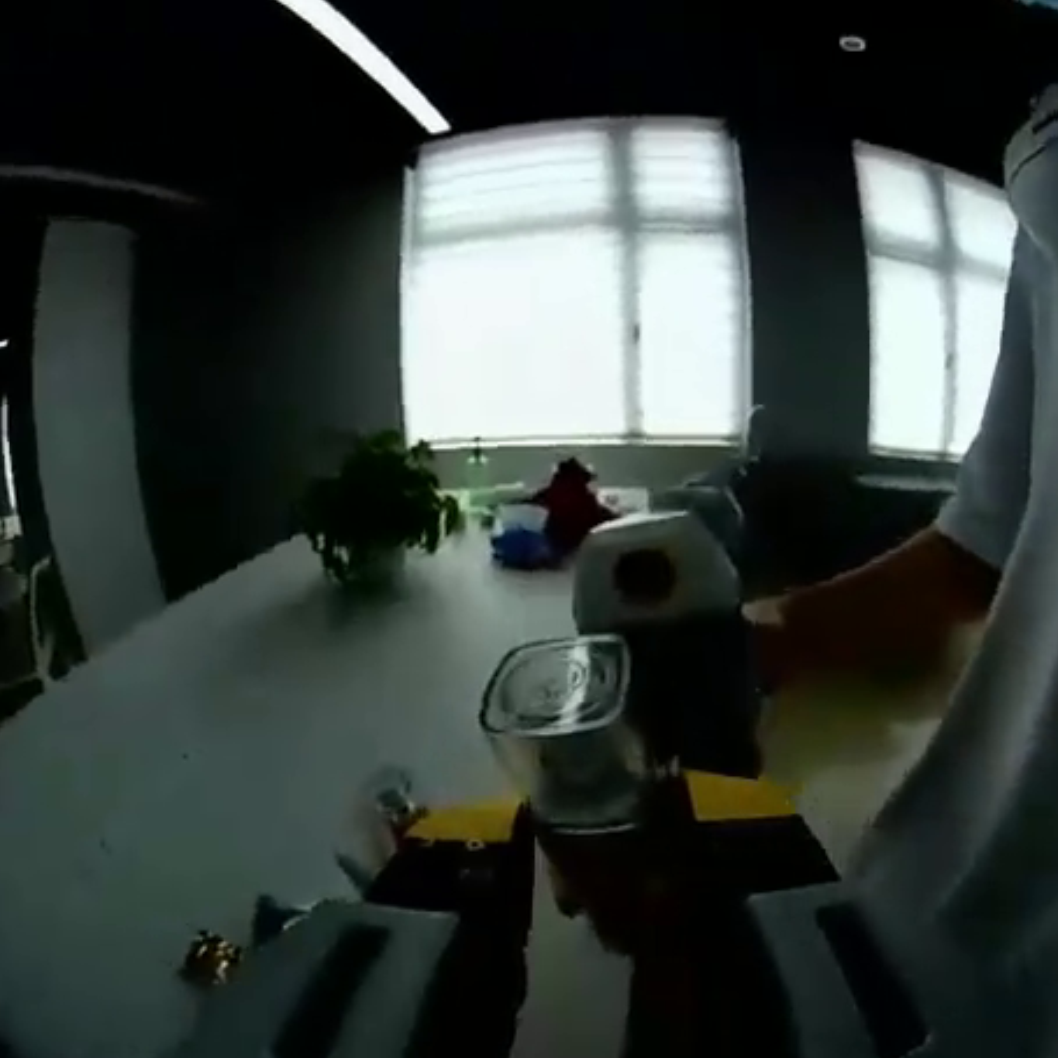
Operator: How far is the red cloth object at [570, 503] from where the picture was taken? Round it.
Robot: 127 centimeters
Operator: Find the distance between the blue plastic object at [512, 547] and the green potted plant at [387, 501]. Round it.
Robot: 35 centimeters
